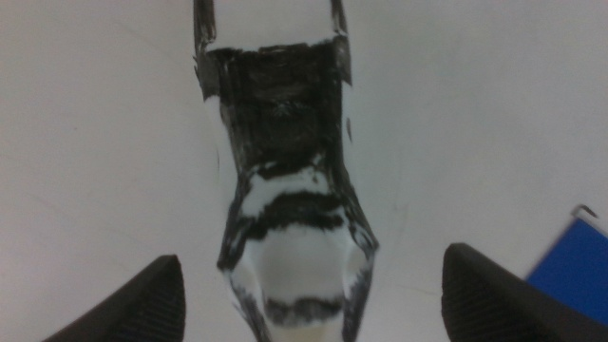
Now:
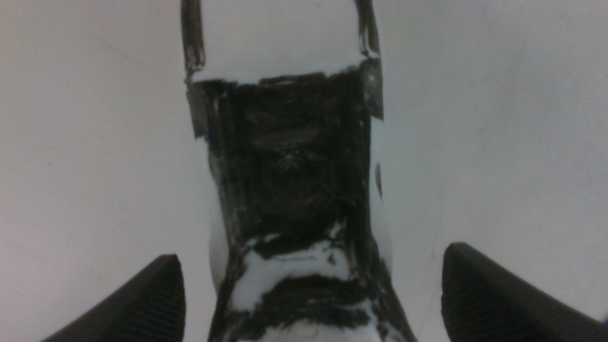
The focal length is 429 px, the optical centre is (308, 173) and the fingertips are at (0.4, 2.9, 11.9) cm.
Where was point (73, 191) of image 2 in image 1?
[94, 153]
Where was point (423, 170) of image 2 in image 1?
[385, 134]
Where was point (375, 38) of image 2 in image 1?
[344, 21]
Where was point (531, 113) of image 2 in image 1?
[469, 88]
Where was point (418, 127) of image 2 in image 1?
[380, 99]
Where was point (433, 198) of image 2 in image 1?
[394, 158]
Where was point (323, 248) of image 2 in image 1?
[308, 172]
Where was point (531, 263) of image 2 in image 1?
[474, 214]
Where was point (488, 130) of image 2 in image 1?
[436, 102]
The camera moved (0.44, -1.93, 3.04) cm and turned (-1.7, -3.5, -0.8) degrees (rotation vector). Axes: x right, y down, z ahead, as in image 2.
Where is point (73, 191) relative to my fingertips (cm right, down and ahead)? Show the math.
Match in image 1: (94, 153)
Lens distortion: small
Without the rotation = (94, 153) rotated by (1.7, 3.5, 0.8) degrees = (126, 138)
Shift in x = 126 - 73 = 53 px
Pixels from centre = 126 - 308 = -182 px
Depth = (focal length * move right - pixels from centre * move ahead) / shift = (429 * 0.44 - (-182) * 3.04) / 53 = (188.76 - (-553.28)) / 53 = 742.04 / 53 = 14.0 cm
Right of the camera = (x - centre x) * depth / focal length = (73 - 308) * 14.0 / 429 = -7.7 cm
Down from the camera = (y - centre y) * depth / focal length = (191 - 173) * 14.0 / 429 = 0.6 cm
From the fingertips = (right, down, depth) - fingertips = (-7.7, 0.6, 14.0) - (0.4, 2.9, 11.9) = (-8.1, -2.3, 2.1) cm
Between the fingers? no
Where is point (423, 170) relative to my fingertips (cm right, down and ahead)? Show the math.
Match in image 1: (385, 134)
Lens distortion: small
Without the rotation = (385, 134) rotated by (1.7, 3.5, 0.8) degrees = (413, 122)
Shift in y = 122 - 170 = -48 px
Pixels from centre = 122 - 173 = -51 px
Depth = (focal length * move down - pixels from centre * move ahead) / shift = (429 * (-1.93) - (-51) * 3.04) / (-48) = (-827.97 - (-155.04)) / (-48) = -672.93 / (-48) = 14.0 cm
Right of the camera = (x - centre x) * depth / focal length = (423 - 308) * 14.0 / 429 = 3.8 cm
Down from the camera = (y - centre y) * depth / focal length = (170 - 173) * 14.0 / 429 = -0.1 cm
From the fingertips = (right, down, depth) - fingertips = (3.8, -0.1, 14.0) - (0.4, 2.9, 11.9) = (3.4, -3.0, 2.1) cm
Between the fingers? no
